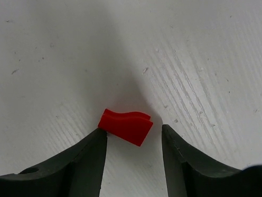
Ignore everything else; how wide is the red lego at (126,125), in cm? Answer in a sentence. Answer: From the image, the width of the red lego at (126,125) is estimated at 1.9 centimeters.
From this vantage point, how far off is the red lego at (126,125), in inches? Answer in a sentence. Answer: From the lens, the red lego at (126,125) is about 5.5 inches away.
